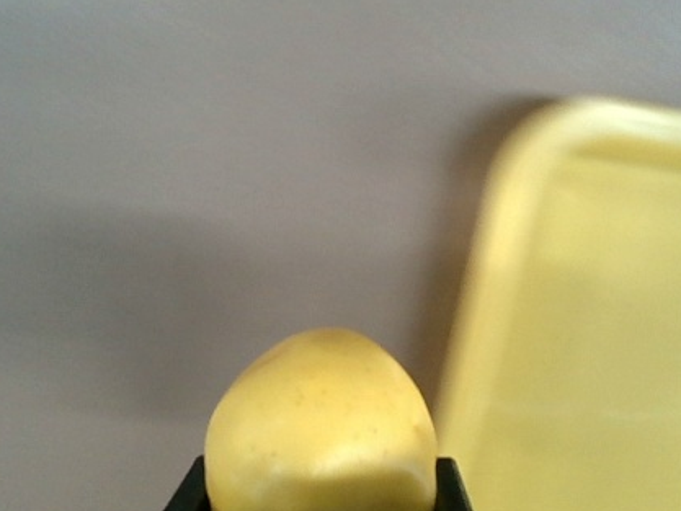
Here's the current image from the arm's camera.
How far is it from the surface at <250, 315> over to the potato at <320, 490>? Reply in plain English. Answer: Close to 160 millimetres.
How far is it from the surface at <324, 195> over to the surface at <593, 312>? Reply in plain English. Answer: Close to 132 millimetres.
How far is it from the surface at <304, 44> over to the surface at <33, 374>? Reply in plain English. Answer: Close to 189 millimetres.
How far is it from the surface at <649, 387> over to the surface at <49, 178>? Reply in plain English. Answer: Close to 283 millimetres.
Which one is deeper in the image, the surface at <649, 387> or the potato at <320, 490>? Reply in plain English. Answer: My answer is the surface at <649, 387>.
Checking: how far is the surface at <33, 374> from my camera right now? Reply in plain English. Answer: Estimated at 289 millimetres.
